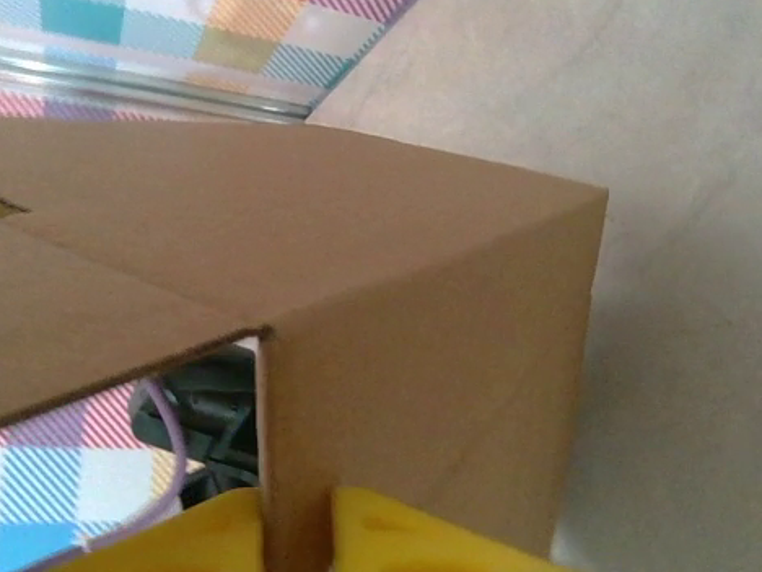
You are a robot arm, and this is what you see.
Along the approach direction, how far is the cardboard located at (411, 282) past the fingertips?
2.7 centimetres.
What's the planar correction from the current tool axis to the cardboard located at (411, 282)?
Right: 1.9 centimetres; up: 2.5 centimetres.
